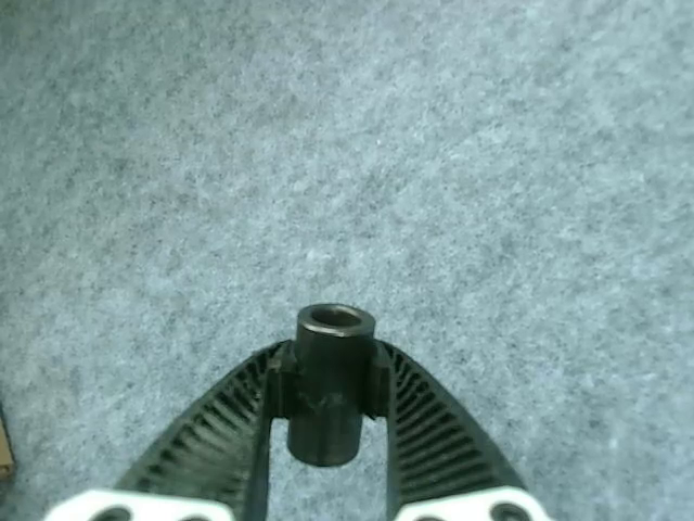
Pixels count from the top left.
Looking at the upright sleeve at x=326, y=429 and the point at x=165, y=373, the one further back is the point at x=165, y=373.
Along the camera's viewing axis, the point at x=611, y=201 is six inches out.
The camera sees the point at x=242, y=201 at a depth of eight inches.
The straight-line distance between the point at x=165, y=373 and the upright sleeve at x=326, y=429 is four inches.
